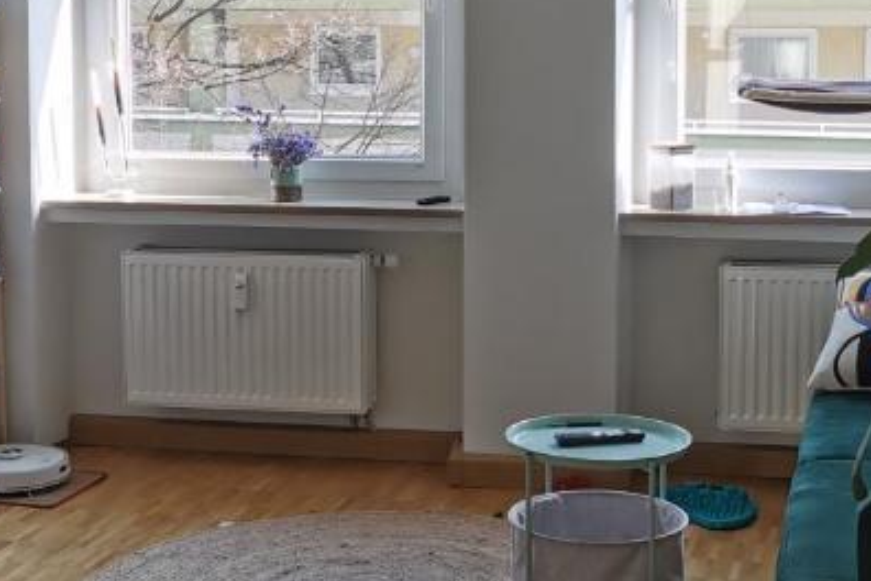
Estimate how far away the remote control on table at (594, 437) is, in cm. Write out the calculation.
Endpoints: (554, 436), (645, 436)
Real span ~ 20.2 cm
Span in pixels = 645 - 554 = 91 px
Focal length ~ 1790 px
Distance = focal length * real span / span in pixels = 1790 * 20.2 / 91 = 397.3 cm
